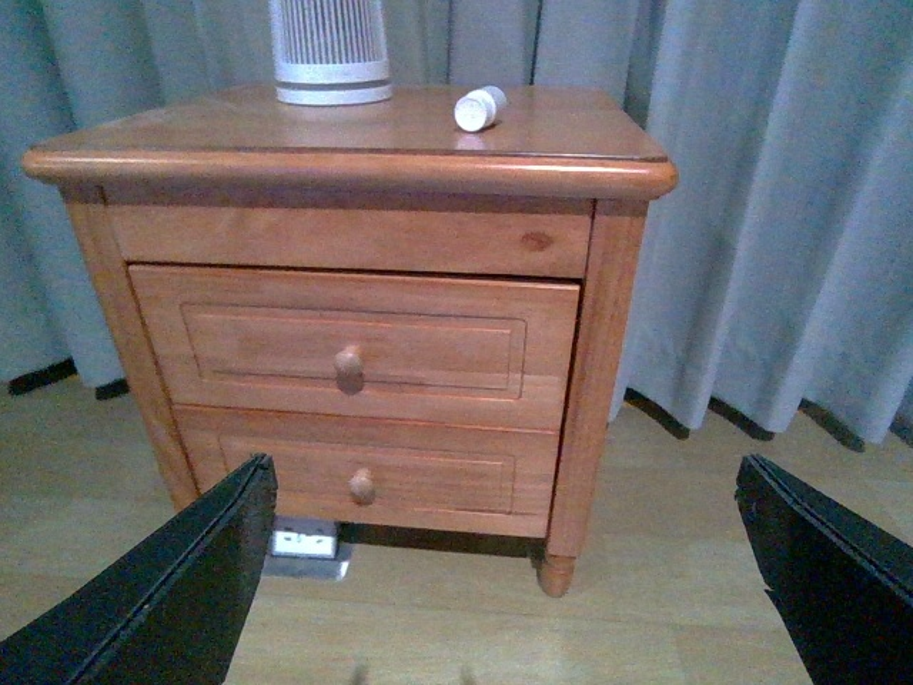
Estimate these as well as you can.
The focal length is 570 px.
| the drawer at pixel x=357, y=346 ahead of fingertips along the gripper's axis | 35.4 centimeters |
| lateral correction for the drawer at pixel x=357, y=346 | left |
| the nightstand at pixel x=599, y=286 separation from fingertips | 36.4 centimeters |
